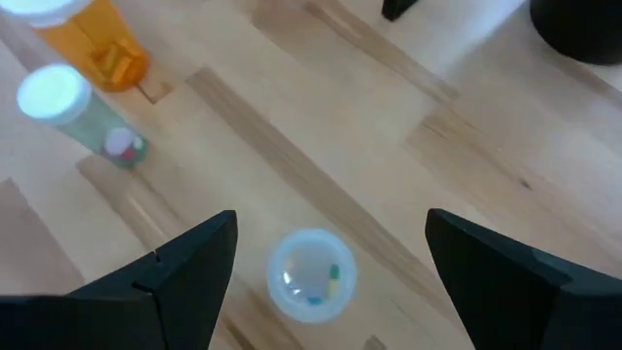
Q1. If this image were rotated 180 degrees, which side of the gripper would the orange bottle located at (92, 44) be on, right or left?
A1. right

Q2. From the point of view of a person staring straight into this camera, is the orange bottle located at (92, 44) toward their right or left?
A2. right

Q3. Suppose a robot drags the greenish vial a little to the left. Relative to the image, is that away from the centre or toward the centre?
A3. away from the centre

